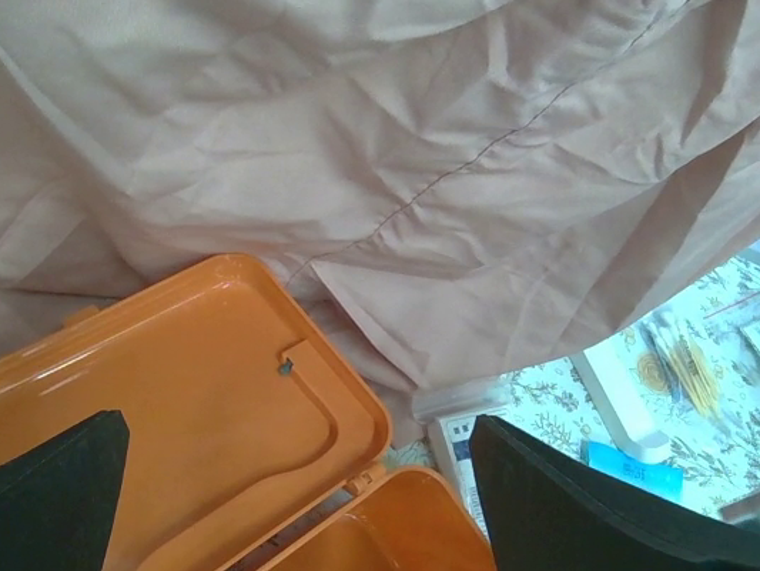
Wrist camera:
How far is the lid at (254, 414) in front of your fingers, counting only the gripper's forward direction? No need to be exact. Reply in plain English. The fingertips would draw level with the lid at (254, 414) after a forward move of 11 cm.
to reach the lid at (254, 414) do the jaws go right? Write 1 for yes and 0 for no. 0
